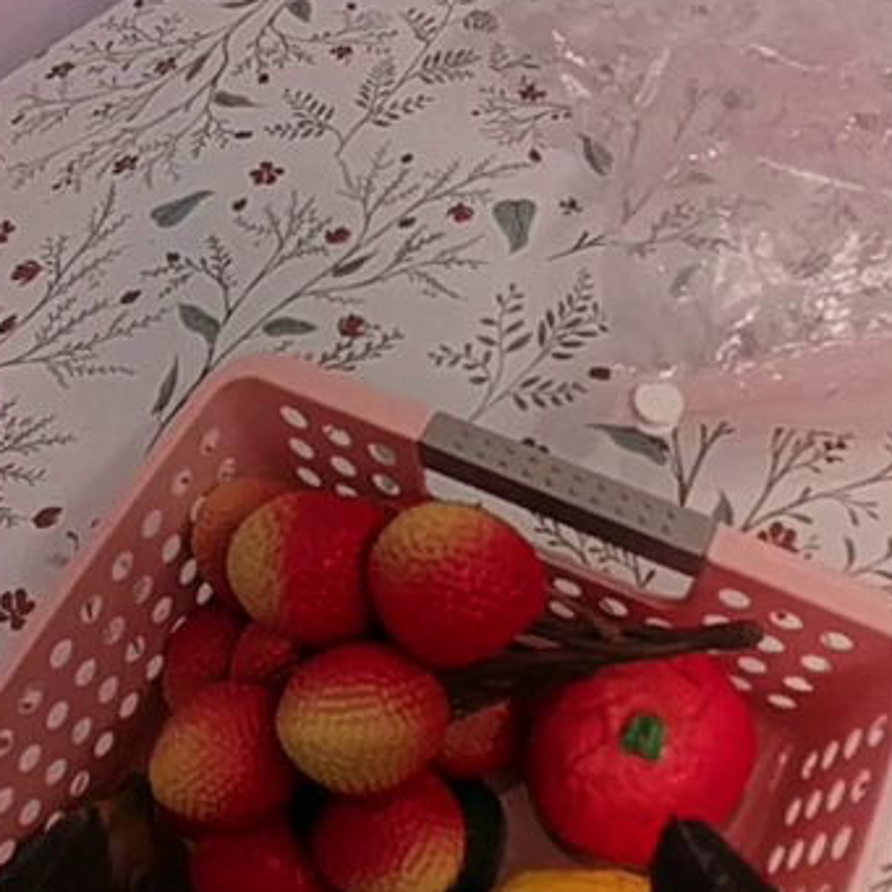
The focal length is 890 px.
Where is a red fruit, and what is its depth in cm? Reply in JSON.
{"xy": [456, 582], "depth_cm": 18.4}
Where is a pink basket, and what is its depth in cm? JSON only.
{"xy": [66, 723], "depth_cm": 23.5}
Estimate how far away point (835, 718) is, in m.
0.22
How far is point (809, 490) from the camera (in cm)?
29.8
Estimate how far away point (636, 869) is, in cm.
20.5
